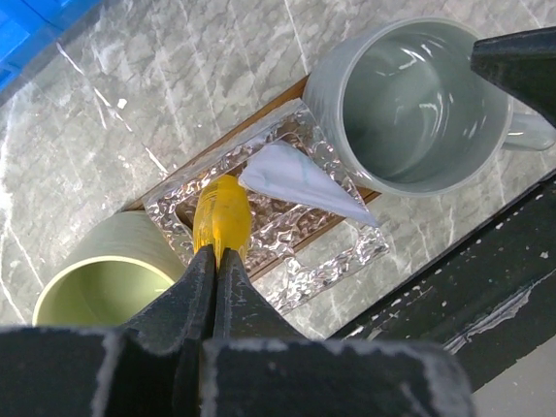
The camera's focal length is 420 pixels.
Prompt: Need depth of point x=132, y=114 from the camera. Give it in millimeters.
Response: about 309 millimeters

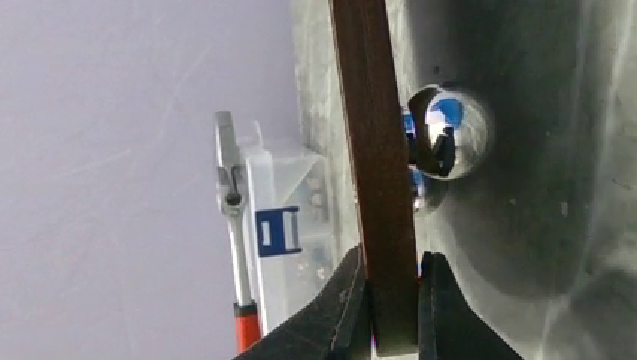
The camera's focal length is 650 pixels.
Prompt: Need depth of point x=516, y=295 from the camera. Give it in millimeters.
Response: about 157 millimeters

